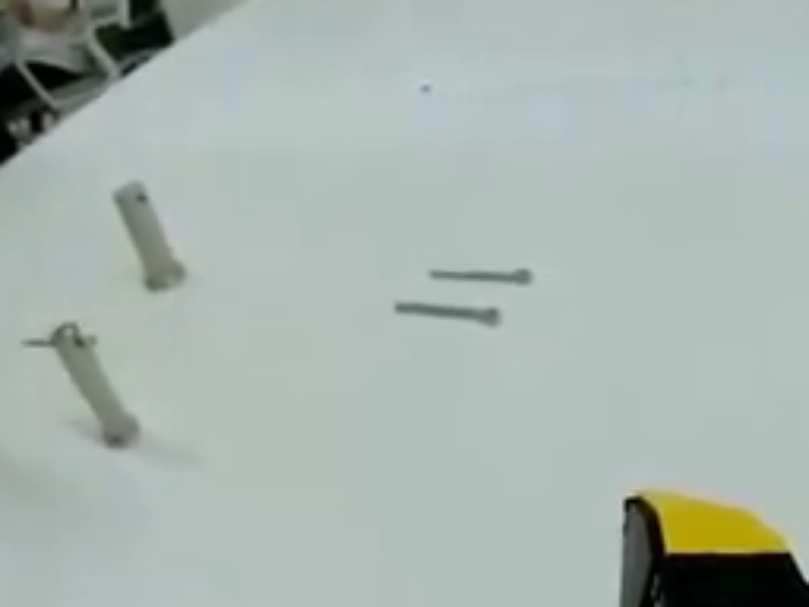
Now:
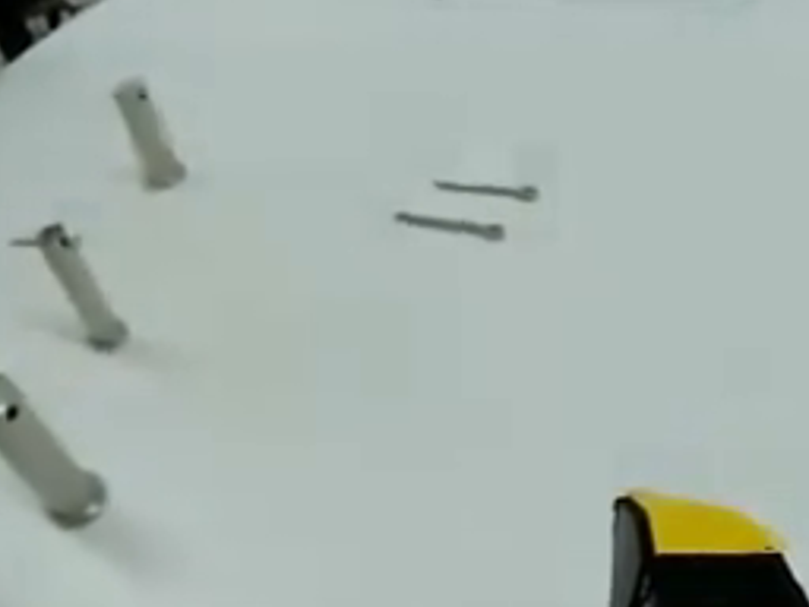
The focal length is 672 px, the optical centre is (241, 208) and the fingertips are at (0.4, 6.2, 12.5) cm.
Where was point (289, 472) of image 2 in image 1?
[302, 557]
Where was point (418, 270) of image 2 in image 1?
[417, 357]
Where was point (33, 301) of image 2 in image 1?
[47, 399]
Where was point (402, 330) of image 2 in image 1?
[407, 414]
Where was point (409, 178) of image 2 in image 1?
[404, 269]
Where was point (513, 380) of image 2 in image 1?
[515, 453]
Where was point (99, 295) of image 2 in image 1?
[111, 392]
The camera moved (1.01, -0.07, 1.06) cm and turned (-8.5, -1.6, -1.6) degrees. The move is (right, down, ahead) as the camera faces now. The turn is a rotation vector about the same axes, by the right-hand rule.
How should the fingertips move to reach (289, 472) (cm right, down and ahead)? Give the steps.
Same point in image 1: (302, 557)
Lens distortion: too large to triangulate
Depth ≈ 21.5 cm
Right of the camera ≈ 1.6 cm
Down from the camera ≈ 9.0 cm
From the fingertips = (right, down, depth) - fingertips = (1.6, 9.0, 21.5) - (0.4, 6.2, 12.5) = (1.2, 2.8, 9.0) cm
Between the fingers? no
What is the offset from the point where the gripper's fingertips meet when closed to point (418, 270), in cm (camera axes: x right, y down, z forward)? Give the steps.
Same point in image 1: (417, 357)
Lens distortion: too large to triangulate
Depth ≈ 27.5 cm
Right of the camera ≈ 7.4 cm
Down from the camera ≈ 2.6 cm
From the fingertips = (right, down, depth) - fingertips = (7.4, 2.6, 27.5) - (0.4, 6.2, 12.5) = (7.0, -3.6, 15.0) cm
Between the fingers? no
